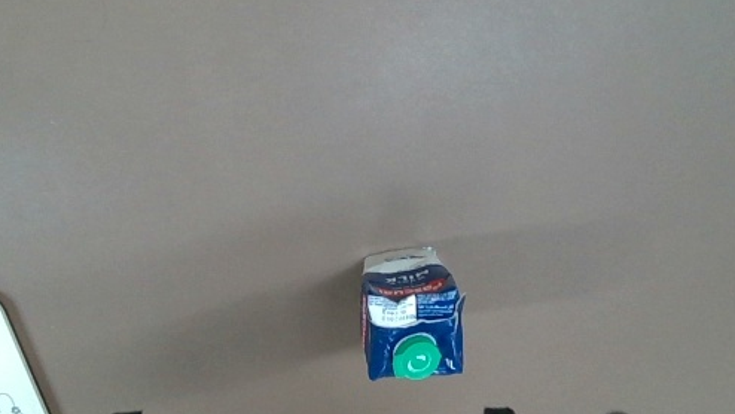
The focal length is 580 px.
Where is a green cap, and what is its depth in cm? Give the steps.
Location: (415, 359)
Endpoints: (393, 356), (441, 356)
Apparent size = 441 - 393 = 48 px
Physical size ~ 3.4 cm
Depth = focal length * physical size / apparent size = 580 * 3.4 / 48 = 41.1 cm
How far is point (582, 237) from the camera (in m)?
0.590
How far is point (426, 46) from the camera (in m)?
0.569
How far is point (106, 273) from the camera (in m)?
0.622
